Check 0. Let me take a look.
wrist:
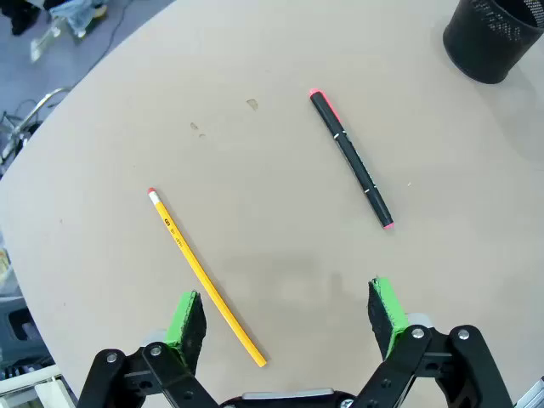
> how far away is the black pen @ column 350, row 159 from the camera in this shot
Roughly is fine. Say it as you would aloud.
twenty-four centimetres
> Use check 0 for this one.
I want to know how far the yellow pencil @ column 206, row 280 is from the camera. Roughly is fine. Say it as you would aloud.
twenty-six centimetres
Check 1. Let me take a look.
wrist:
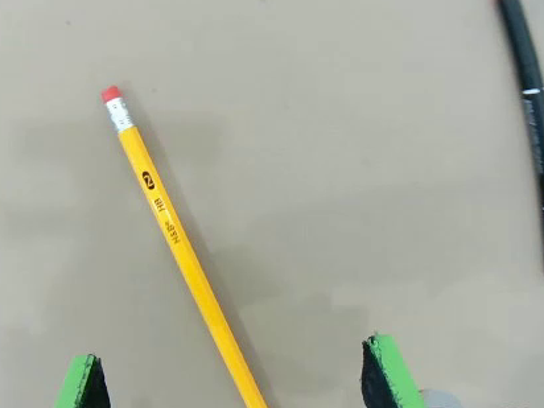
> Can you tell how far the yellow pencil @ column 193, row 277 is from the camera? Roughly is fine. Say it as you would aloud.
eighteen centimetres
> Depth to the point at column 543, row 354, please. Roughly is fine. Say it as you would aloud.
twenty-one centimetres
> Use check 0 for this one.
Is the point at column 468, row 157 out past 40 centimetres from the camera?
no
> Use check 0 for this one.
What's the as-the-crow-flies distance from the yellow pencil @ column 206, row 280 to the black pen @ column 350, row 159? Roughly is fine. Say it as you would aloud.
sixteen centimetres
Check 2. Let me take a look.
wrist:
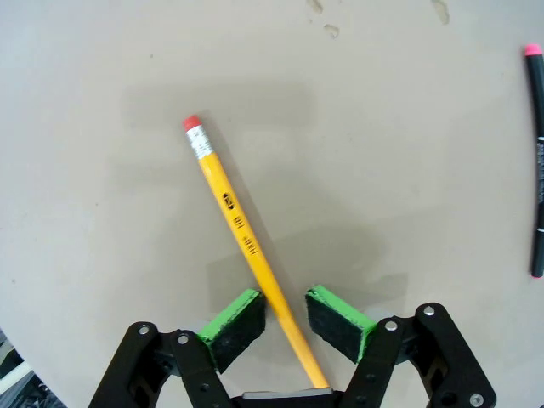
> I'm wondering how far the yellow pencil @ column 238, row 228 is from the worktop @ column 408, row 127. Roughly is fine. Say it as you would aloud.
nine centimetres
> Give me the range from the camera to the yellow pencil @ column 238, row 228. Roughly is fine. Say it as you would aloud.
thirteen centimetres
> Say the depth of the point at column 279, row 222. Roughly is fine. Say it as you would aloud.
fourteen centimetres
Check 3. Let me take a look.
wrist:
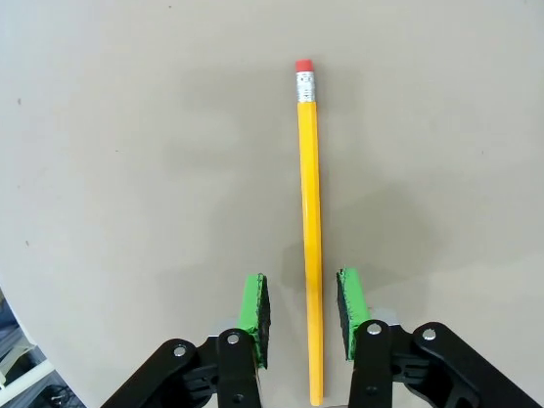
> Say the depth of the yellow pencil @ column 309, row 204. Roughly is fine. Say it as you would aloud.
fifteen centimetres
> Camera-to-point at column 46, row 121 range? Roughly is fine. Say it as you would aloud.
seventeen centimetres
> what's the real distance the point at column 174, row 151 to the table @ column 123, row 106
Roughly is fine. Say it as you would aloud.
four centimetres
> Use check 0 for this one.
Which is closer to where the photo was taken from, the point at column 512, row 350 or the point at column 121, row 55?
the point at column 512, row 350
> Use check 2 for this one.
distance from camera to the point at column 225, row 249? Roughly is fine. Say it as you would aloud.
fourteen centimetres
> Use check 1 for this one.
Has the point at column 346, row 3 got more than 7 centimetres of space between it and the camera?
yes
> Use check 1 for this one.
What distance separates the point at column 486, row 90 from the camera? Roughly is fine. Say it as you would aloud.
nineteen centimetres
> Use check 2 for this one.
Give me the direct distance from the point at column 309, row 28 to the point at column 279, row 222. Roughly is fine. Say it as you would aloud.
eight centimetres
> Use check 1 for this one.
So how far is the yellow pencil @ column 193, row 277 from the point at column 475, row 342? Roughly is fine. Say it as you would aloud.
thirteen centimetres
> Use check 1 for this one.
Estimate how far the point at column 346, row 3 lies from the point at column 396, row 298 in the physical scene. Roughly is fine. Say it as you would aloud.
twelve centimetres
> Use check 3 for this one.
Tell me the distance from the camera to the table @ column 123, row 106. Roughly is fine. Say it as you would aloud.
sixteen centimetres
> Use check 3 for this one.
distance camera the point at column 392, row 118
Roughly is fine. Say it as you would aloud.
fourteen centimetres
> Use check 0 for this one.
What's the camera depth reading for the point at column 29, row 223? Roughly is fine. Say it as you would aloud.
thirty centimetres
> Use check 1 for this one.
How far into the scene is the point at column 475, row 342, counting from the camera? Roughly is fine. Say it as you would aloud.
twenty centimetres
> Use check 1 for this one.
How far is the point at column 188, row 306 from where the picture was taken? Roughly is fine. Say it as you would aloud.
nineteen centimetres
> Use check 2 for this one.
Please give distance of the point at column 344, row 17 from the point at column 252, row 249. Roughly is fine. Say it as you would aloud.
eleven centimetres
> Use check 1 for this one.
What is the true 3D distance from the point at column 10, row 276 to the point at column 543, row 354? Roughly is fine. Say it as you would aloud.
twenty-six centimetres
